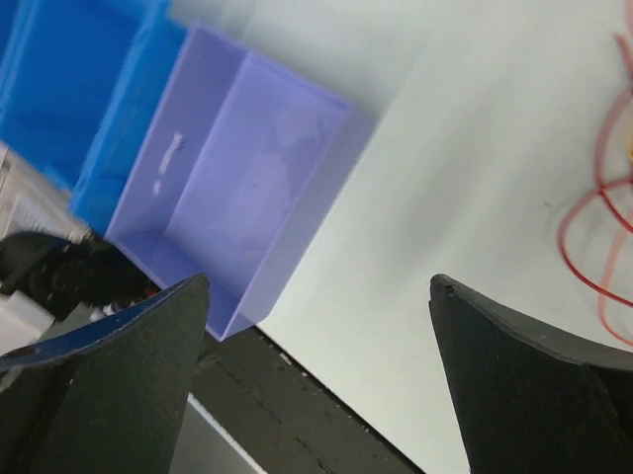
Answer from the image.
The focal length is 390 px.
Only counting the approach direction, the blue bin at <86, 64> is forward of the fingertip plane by 33 centimetres.
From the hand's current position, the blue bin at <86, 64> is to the left.
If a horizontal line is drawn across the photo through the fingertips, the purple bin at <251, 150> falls above it.
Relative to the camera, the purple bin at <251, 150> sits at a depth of 39 centimetres.
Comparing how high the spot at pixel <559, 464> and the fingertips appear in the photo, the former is lower.
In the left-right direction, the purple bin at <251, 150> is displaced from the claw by 7 centimetres left.
